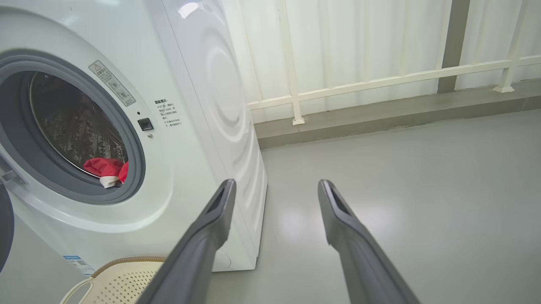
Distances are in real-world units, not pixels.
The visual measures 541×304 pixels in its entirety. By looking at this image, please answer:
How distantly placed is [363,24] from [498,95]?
2.528ft

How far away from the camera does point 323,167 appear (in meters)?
0.96

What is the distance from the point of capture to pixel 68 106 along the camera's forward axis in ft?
1.94

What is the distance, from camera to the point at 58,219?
0.51 m

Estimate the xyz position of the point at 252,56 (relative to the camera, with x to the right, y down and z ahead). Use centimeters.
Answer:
(-10.3, -51.3, 113.4)

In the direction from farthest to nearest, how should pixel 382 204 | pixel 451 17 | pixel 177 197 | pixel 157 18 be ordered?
pixel 451 17 > pixel 382 204 > pixel 177 197 > pixel 157 18

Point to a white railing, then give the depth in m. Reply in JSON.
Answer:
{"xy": [380, 82], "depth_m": 1.132}

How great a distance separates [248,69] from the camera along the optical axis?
1.18 metres

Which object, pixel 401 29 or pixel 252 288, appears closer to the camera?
pixel 252 288

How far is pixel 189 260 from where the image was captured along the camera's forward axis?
0.06 m

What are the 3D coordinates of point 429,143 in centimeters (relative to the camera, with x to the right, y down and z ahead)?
(71.7, -3.0, 92.7)

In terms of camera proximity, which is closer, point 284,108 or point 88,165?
point 88,165

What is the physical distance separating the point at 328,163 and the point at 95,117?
925mm

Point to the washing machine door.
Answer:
(5, 228)

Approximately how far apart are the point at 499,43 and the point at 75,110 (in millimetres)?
1768

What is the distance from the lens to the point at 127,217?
515 millimetres

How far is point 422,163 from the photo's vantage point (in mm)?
830

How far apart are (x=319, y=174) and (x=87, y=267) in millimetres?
891

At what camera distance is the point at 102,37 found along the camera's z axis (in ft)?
0.97
